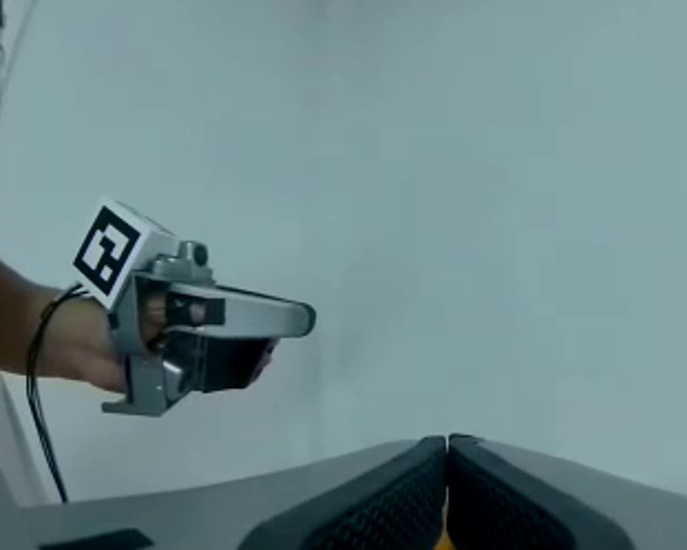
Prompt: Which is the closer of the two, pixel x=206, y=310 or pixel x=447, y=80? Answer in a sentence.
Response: Pixel x=206, y=310 is nearer.

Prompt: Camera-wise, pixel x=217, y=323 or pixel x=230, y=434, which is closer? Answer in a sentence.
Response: Pixel x=217, y=323 is nearer.

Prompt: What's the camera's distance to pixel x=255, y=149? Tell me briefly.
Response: About 907 millimeters from the camera.

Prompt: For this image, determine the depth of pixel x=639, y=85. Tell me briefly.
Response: Approximately 390 millimeters.

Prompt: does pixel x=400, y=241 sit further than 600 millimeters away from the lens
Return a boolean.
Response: true

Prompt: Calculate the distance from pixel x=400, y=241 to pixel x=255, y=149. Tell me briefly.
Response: Around 472 millimeters, point to point.

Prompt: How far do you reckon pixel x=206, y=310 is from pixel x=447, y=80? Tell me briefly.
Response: 723 millimeters

